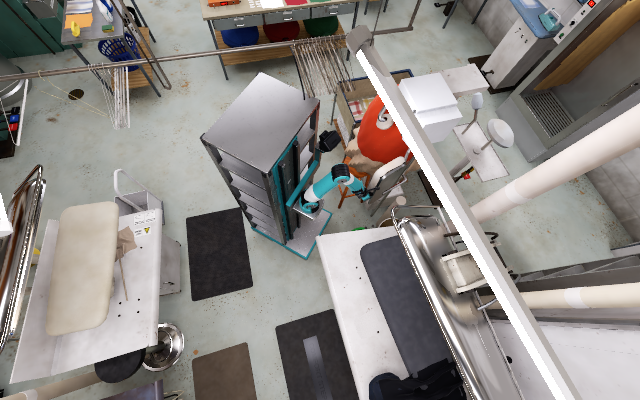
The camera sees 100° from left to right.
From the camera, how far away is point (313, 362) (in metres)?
2.428

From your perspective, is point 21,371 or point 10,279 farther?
point 21,371

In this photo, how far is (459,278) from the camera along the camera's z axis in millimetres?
1341

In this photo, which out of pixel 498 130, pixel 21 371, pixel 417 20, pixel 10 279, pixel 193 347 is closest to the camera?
pixel 10 279

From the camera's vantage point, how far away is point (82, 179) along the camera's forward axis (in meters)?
2.962

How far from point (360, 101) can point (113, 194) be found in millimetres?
2897

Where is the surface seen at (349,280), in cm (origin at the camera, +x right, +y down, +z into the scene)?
(21.5, 58.8, 197.1)

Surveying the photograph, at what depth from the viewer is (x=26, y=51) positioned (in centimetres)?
351.2

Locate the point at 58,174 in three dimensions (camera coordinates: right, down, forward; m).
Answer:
(-2.873, -0.280, 2.967)

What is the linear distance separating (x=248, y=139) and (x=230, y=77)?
2.804 m

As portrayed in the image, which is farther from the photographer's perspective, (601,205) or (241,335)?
(601,205)

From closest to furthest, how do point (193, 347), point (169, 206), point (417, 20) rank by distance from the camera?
1. point (193, 347)
2. point (169, 206)
3. point (417, 20)

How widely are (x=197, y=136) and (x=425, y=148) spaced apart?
11.020 ft

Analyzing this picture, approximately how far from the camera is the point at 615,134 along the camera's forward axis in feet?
3.096

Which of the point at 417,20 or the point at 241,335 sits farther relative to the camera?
the point at 417,20

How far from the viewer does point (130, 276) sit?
192.7 cm

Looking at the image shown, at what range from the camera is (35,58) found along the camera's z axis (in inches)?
140.27

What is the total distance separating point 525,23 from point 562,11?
21.15 inches

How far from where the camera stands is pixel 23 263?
1254mm

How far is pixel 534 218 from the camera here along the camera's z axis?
3.123m

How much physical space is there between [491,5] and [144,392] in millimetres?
6041

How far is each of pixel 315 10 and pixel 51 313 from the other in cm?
352.5

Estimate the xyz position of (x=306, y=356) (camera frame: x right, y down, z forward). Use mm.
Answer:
(-122, 1415, 2443)
